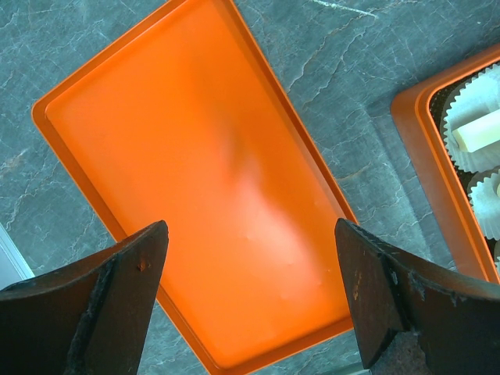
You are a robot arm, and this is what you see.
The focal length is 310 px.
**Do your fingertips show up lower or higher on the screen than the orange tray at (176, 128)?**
lower

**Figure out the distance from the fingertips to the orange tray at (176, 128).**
roughly 157 mm

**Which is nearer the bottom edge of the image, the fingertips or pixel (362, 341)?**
pixel (362, 341)

